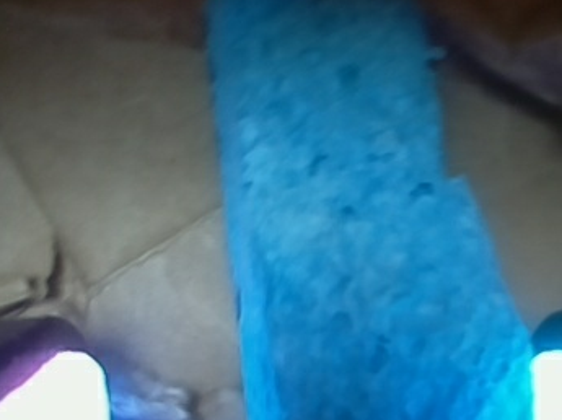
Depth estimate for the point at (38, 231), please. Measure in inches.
Roughly 3.1 inches from the viewpoint.

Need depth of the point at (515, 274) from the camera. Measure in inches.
Approximately 3.0 inches.

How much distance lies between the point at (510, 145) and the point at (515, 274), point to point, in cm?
About 1.9 centimetres.

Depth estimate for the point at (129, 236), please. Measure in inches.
Estimated at 3.1 inches.

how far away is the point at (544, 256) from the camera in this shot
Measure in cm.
Depth: 7.5 centimetres.

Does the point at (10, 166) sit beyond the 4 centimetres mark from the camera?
yes

